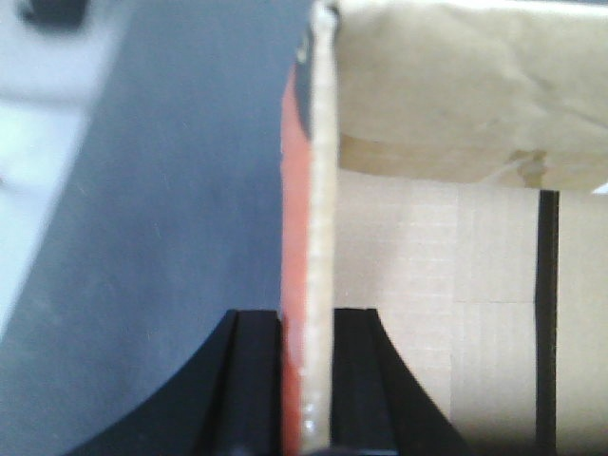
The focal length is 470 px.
Q1. Distance of the cardboard box wall seen at (322,190) from the lens?
A1. 8.4 centimeters

Q2. Which of the spot at pixel (329,107) or the spot at pixel (470,149) is the shorter distance from the camera?
A2. the spot at pixel (329,107)

Q3. camera to the spot at pixel (408,440) distance pls
A3. 6.7 centimeters

Q4. What distance separates the spot at pixel (373,238) from the camera?
A4. 27.5 centimeters

